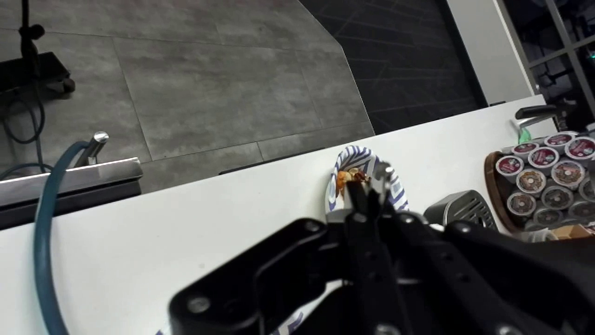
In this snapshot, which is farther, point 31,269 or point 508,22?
point 508,22

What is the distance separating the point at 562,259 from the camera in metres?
0.103

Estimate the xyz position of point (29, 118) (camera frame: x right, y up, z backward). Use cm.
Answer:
(-75.1, 13.9, -95.0)

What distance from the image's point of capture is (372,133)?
81.89 inches

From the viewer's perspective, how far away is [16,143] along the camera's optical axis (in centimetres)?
91.7

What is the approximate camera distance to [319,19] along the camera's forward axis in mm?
2049

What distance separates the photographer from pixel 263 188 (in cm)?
34.1

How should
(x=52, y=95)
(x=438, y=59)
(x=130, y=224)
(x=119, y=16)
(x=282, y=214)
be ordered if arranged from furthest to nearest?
(x=438, y=59) → (x=119, y=16) → (x=52, y=95) → (x=282, y=214) → (x=130, y=224)

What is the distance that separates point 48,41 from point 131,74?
0.788 feet

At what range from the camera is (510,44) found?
10.468 feet

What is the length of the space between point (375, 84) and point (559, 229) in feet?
5.460

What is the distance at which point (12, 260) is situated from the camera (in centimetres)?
20.1

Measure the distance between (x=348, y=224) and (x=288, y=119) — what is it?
153.8cm

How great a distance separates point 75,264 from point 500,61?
3.844 m

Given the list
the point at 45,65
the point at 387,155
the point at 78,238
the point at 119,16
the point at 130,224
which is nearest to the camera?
the point at 78,238

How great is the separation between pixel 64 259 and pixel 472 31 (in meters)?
3.944

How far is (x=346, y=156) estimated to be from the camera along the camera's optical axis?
39.0 cm

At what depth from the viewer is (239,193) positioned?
0.320m

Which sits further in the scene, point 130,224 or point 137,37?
point 137,37

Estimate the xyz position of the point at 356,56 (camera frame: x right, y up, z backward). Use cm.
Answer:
(36.8, 72.6, -221.6)

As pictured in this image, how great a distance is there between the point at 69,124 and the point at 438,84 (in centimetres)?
279.5

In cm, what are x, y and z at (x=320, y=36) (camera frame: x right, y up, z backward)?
(12.0, 78.2, -201.0)

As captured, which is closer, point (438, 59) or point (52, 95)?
point (52, 95)
